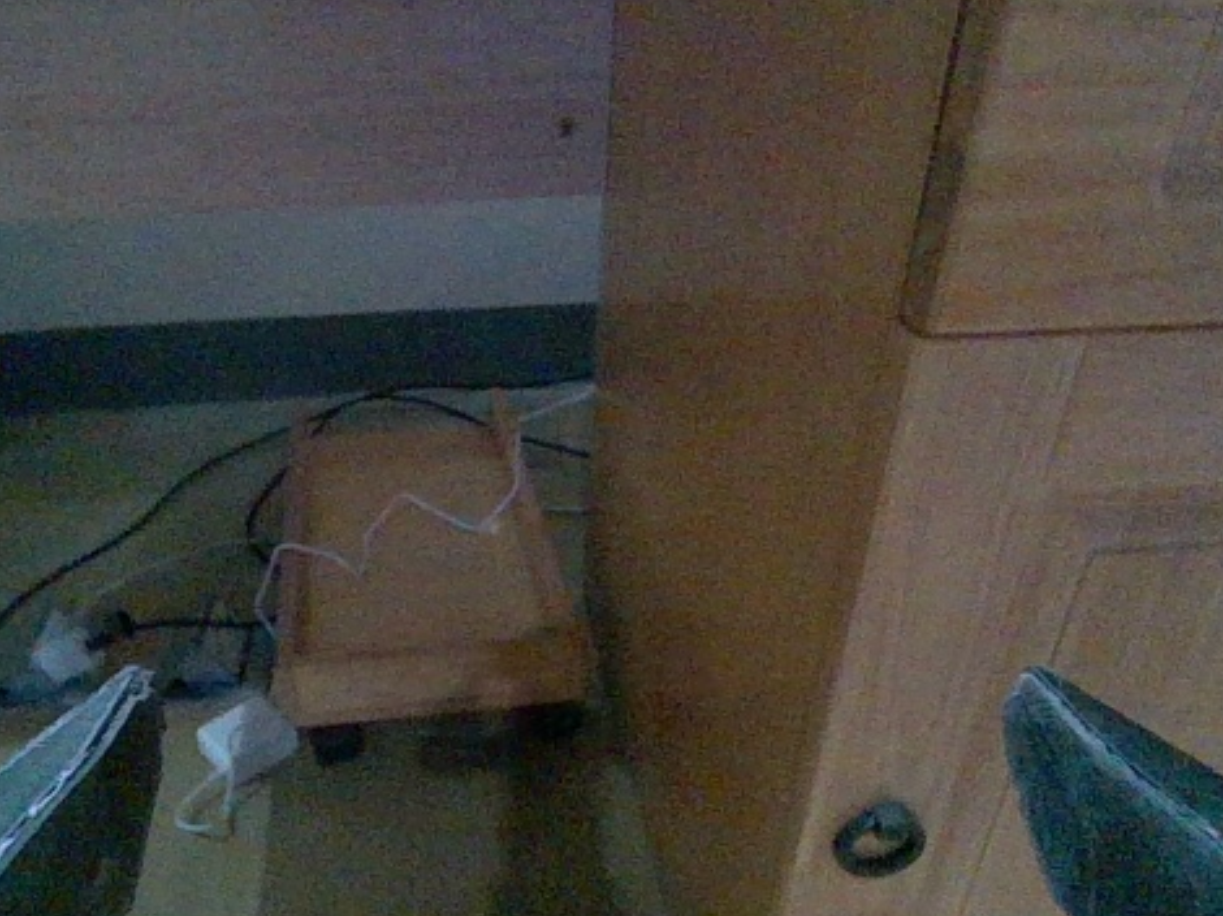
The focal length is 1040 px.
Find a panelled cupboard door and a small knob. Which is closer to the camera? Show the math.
Panelled cupboard door: pixel (1115, 623), depth ≈ 41.4 cm
Small knob: pixel (878, 834), depth ≈ 46.9 cm
Depths: 41.4 < 46.9
Answer: panelled cupboard door
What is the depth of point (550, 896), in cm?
87.4
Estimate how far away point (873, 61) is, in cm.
34.2
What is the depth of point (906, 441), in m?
0.360
